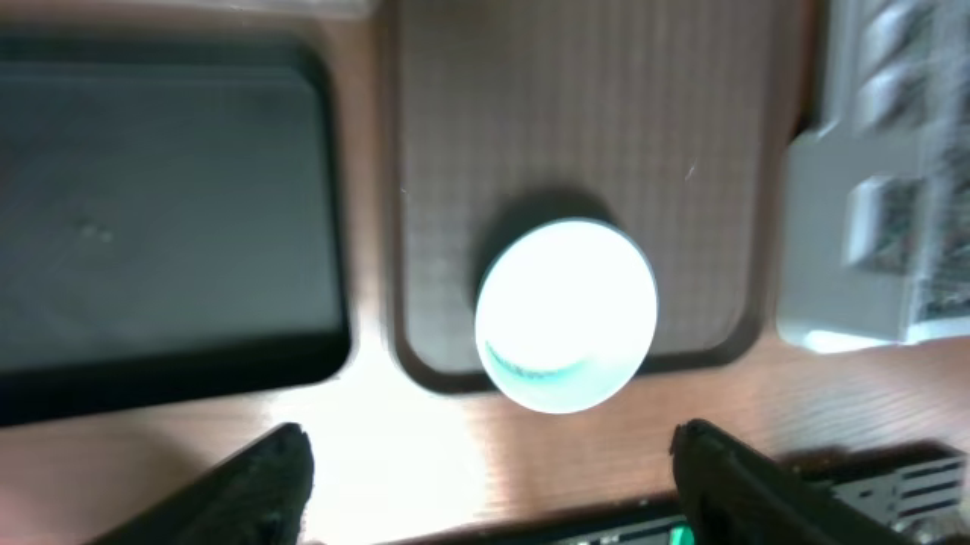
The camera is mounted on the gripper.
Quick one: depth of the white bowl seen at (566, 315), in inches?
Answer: 13.5 inches
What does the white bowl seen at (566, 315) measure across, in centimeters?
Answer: 12.2 centimeters
